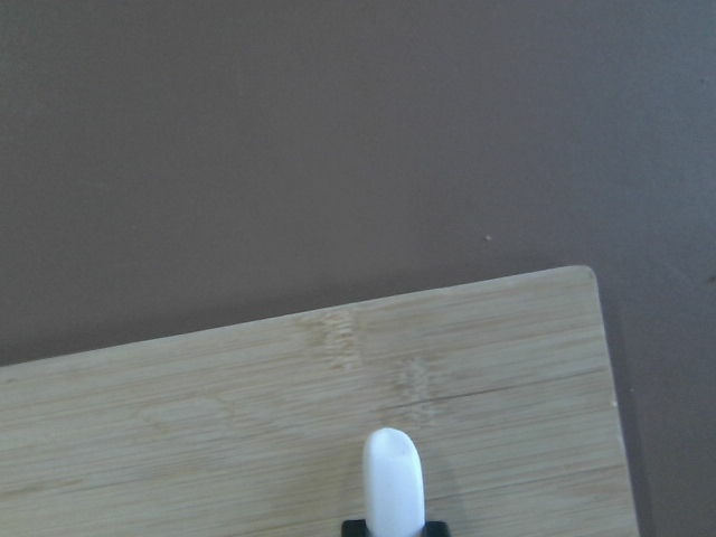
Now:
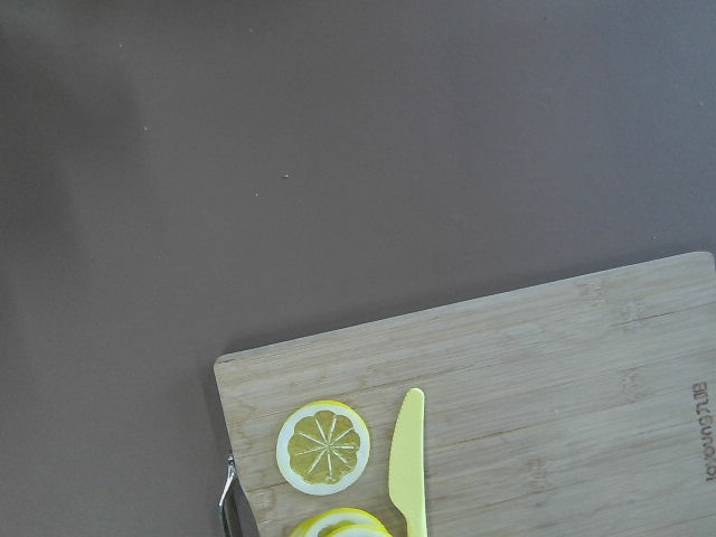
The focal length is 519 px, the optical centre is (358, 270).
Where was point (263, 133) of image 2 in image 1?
out of view
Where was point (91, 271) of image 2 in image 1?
out of view
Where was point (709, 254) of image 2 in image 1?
[588, 271]
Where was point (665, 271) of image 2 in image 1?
[489, 302]
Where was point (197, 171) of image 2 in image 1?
out of view
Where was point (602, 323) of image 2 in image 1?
[354, 406]
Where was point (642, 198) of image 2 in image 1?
[462, 162]
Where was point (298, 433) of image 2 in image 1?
out of view
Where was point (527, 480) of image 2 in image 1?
out of view
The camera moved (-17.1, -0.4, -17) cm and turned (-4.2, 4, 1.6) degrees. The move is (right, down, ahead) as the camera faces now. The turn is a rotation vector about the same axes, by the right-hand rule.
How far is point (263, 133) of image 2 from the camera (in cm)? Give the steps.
Match in image 1: out of view, so can't triangulate
Depth by eye ≈ 33.3 cm
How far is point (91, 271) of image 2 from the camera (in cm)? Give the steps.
Match in image 1: out of view, so can't triangulate
Depth by eye ≈ 32.8 cm
